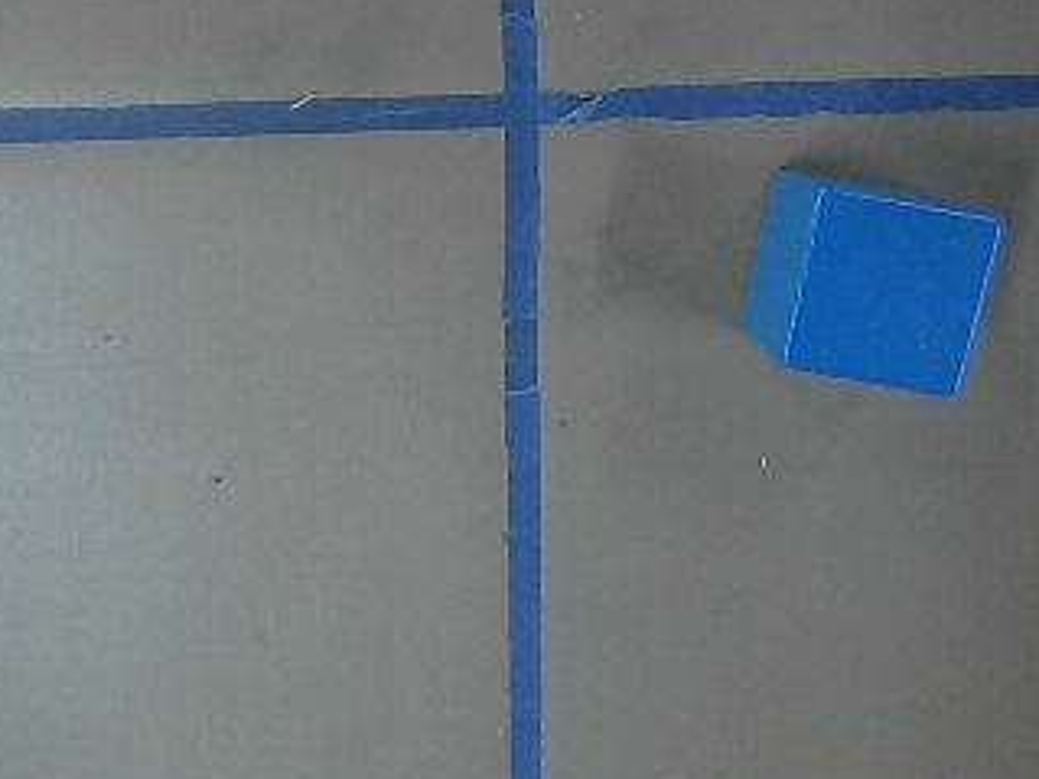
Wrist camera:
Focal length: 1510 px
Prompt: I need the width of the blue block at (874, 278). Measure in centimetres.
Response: 6.0 centimetres

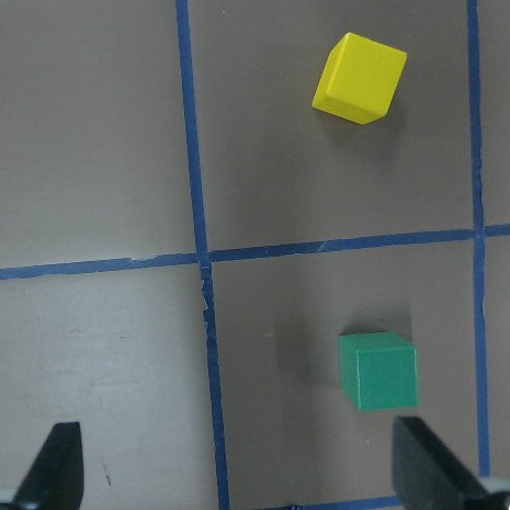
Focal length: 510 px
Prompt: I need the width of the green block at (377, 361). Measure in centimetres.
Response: 6.2 centimetres

